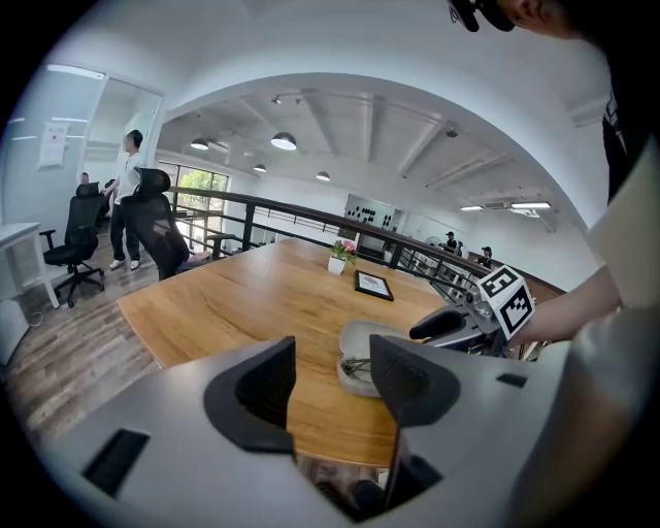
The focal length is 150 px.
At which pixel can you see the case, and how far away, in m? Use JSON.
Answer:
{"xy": [355, 345], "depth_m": 0.271}

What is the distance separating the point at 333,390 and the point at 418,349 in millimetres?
212

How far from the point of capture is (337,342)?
30.1 cm

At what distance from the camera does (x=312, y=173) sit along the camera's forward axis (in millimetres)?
5615

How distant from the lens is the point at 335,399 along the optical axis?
185 mm

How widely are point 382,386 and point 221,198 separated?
68.48 inches

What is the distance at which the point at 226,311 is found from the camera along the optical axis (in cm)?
28.6

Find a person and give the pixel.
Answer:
(129, 196)

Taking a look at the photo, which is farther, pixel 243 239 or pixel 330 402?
pixel 243 239

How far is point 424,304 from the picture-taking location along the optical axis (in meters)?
0.595

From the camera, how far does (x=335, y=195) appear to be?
580.6cm

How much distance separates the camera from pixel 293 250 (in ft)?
2.662

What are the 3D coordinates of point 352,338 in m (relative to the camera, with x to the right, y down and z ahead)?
(0.041, 0.149, 0.282)

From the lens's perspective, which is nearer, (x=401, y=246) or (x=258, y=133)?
(x=401, y=246)

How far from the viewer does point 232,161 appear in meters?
4.170

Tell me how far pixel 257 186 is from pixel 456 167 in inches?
287.77

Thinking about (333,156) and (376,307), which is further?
(333,156)

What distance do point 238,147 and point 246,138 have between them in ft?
1.878

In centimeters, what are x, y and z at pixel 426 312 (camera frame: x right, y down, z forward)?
(36.7, 19.7, 52.6)
